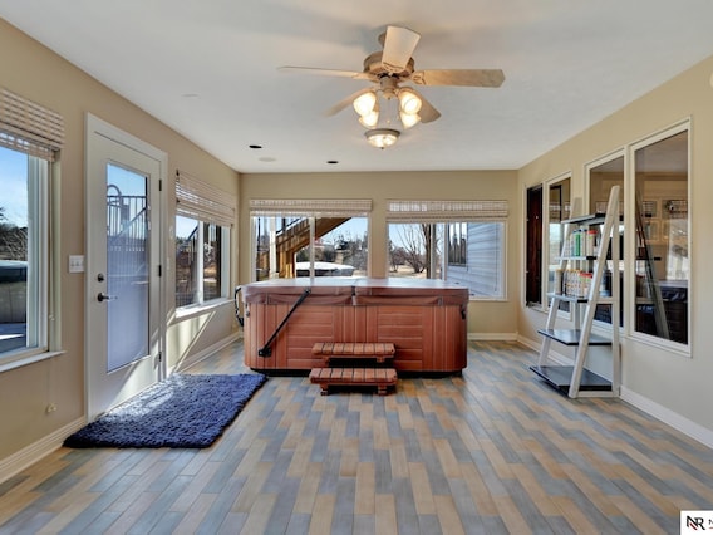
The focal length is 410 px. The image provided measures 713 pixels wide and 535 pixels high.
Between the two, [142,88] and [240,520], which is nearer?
[240,520]

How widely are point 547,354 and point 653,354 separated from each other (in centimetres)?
155

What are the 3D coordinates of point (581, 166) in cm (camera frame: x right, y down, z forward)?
(228, -102, 408)

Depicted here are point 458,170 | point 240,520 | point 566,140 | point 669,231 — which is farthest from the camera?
point 458,170

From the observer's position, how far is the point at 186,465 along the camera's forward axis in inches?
93.8

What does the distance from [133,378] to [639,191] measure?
4400mm

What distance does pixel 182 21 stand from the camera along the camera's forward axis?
226 cm

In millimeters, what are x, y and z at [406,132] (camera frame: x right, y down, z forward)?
(509, -1371, 4171)

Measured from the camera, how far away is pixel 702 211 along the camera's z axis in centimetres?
261

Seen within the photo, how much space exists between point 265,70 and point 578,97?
2402 mm

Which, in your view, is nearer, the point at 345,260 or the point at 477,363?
the point at 477,363

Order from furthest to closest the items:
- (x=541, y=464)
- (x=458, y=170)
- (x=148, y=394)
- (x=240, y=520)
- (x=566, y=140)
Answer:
(x=458, y=170) > (x=566, y=140) > (x=148, y=394) > (x=541, y=464) > (x=240, y=520)

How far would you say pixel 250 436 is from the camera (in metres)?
2.74

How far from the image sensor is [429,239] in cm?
611

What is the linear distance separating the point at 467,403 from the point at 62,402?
2.85m

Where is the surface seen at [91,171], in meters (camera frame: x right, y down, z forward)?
(-1.83, -0.66, 2.92)

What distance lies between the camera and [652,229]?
3.14 metres

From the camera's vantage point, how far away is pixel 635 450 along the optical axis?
2.48 meters

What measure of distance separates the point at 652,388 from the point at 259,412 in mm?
2978

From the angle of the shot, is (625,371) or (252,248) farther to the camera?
(252,248)

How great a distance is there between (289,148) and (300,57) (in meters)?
2.24

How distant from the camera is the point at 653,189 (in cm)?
312

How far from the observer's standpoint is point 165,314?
4.00 metres
